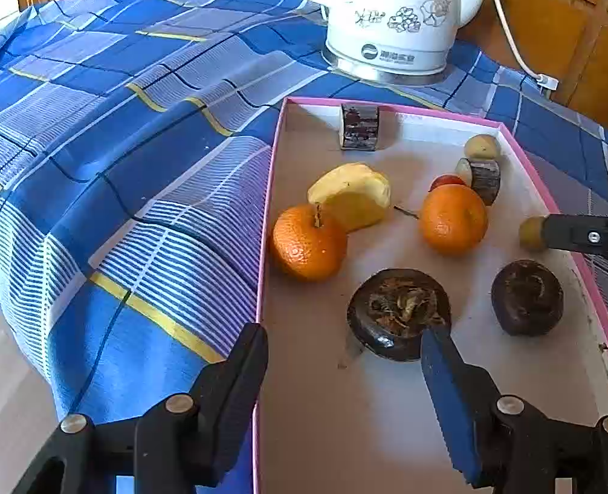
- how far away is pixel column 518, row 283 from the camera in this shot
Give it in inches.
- 6.9 in
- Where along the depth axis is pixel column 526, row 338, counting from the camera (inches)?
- 7.0 in
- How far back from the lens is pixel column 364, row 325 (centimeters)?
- 16.4 cm
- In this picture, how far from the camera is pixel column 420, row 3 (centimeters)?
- 29.7 cm
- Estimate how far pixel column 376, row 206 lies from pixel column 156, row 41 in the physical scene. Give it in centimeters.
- 41.7 cm
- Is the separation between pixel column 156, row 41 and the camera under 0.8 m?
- yes
